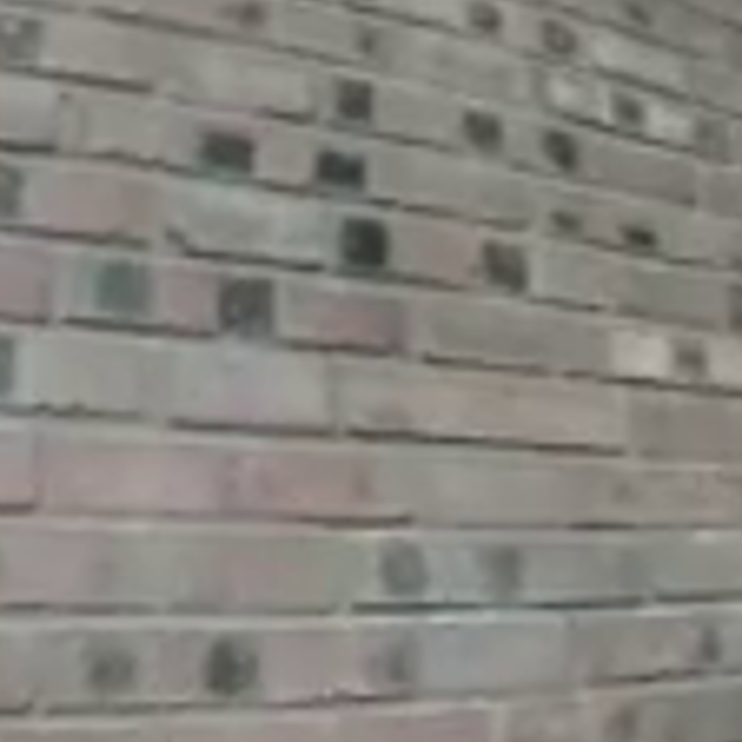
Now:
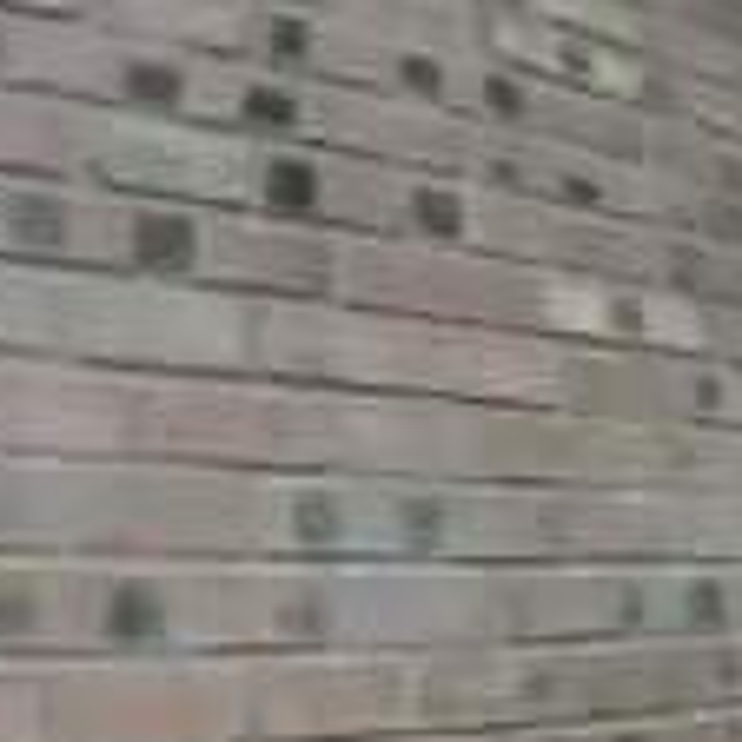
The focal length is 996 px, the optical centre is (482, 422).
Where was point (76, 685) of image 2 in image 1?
[174, 740]
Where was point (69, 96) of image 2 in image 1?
[147, 165]
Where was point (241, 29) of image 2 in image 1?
[309, 94]
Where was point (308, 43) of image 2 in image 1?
[373, 104]
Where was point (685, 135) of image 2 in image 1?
[737, 179]
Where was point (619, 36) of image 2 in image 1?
[668, 84]
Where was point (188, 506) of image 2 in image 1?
[279, 562]
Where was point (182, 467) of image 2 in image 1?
[271, 524]
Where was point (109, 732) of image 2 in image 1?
out of view
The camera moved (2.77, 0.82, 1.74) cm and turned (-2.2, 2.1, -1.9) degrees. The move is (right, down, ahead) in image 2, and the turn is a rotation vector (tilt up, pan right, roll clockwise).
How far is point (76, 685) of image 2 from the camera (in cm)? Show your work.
In image 1: (174, 740)
Lens distortion: too large to triangulate
Depth by eye ≈ 54.8 cm
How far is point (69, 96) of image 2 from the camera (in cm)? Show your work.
In image 1: (147, 165)
Lens distortion: too large to triangulate
Depth by eye ≈ 62.0 cm
